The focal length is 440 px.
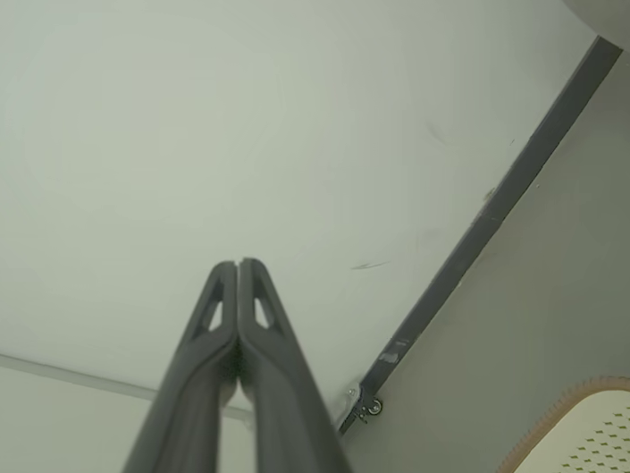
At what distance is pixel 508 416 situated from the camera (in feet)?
2.44

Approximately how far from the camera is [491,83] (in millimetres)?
775

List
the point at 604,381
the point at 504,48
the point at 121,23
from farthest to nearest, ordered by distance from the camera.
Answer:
the point at 504,48 > the point at 121,23 > the point at 604,381

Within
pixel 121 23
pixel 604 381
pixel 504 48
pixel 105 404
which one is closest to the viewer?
pixel 604 381

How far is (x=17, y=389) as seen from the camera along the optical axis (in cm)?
87.5

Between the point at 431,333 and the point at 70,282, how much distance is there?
2.536 feet

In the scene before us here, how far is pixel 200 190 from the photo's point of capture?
31.02 inches

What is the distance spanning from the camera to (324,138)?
776mm

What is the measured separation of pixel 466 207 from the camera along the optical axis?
0.89m

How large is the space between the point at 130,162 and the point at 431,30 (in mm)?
504

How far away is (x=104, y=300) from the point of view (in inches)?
34.61

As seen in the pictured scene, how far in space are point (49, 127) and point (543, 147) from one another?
82.1cm

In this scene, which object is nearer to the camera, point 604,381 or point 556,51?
point 604,381

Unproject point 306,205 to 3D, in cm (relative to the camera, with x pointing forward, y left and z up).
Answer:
(83.6, 1.9, 5.7)

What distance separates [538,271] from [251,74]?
21.79 inches

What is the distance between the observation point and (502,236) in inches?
35.17

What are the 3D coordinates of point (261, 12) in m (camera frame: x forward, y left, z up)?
(0.663, 0.080, 0.316)

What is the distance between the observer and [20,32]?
606mm

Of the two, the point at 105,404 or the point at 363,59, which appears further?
the point at 105,404

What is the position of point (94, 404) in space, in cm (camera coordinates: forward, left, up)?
(94.3, 52.5, -40.2)

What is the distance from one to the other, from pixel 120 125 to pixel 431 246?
2.014 ft

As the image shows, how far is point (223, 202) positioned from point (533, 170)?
1.747 feet
